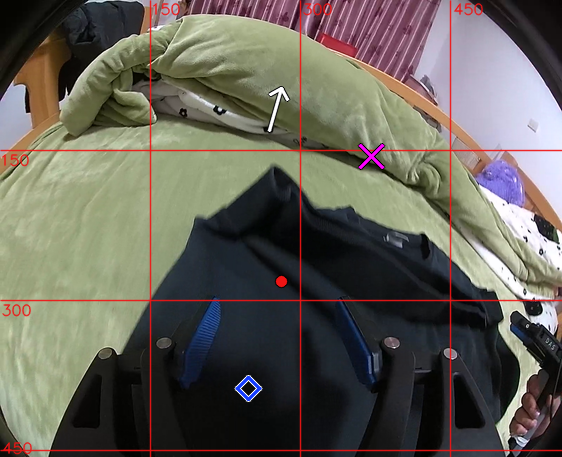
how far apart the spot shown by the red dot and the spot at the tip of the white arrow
32.0 cm.
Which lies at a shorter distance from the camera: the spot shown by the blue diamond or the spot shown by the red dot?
The spot shown by the blue diamond.
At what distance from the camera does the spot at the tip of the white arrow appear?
29.9 cm.
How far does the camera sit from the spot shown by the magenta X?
39.3 cm.
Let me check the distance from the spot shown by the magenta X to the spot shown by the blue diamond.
44.6 cm.
